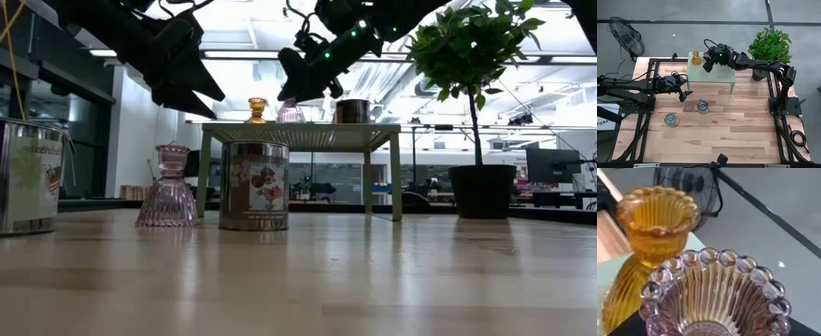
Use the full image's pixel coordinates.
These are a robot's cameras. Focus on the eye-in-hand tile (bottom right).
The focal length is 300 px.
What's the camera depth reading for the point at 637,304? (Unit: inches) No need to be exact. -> roughly 7 inches
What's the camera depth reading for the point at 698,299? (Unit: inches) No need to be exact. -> roughly 4 inches
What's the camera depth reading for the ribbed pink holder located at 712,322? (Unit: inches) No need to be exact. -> roughly 4 inches
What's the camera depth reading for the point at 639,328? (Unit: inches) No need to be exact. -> roughly 3 inches
